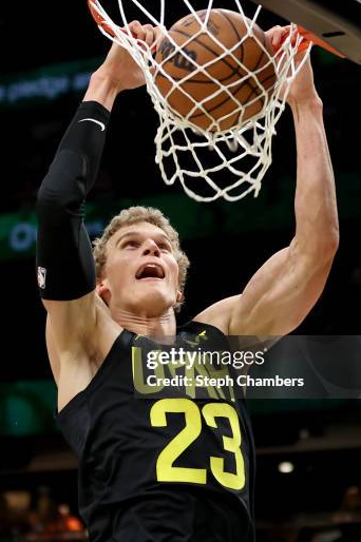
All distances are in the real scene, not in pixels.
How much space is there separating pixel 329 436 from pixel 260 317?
1044 cm

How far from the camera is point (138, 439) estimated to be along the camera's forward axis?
4606mm

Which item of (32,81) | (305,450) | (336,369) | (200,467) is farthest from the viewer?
(32,81)

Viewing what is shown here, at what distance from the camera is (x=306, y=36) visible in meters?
4.55

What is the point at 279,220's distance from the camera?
51.6ft

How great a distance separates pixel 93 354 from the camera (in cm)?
492

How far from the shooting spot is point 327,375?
10.2 meters

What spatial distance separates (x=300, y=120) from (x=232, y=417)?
100 centimetres

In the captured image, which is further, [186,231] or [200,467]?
[186,231]

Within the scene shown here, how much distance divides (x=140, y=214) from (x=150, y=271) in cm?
32

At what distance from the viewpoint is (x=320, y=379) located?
10.4 meters

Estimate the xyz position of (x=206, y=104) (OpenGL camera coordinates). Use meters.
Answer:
(0.07, 0.47, -4.78)

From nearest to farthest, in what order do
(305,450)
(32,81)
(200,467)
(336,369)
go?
(200,467) → (336,369) → (305,450) → (32,81)

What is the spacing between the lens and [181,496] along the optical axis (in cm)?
450

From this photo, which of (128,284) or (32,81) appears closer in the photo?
(128,284)

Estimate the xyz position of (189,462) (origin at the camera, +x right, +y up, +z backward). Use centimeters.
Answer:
(2, -52, -456)

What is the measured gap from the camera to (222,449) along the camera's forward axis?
4.66 metres

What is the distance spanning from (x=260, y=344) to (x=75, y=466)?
1186cm

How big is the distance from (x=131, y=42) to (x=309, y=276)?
884 mm

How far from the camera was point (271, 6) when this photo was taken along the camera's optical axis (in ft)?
12.5

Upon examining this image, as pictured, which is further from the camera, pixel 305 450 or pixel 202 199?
pixel 305 450

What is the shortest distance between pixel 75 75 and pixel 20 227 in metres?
1.69

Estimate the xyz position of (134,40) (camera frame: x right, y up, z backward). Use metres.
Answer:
(-0.14, 0.68, -4.97)
